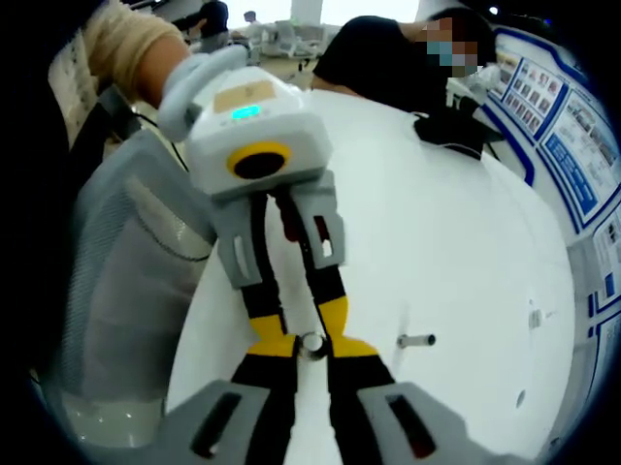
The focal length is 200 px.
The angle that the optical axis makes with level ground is 61 deg.
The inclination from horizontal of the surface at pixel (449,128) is 86 deg.
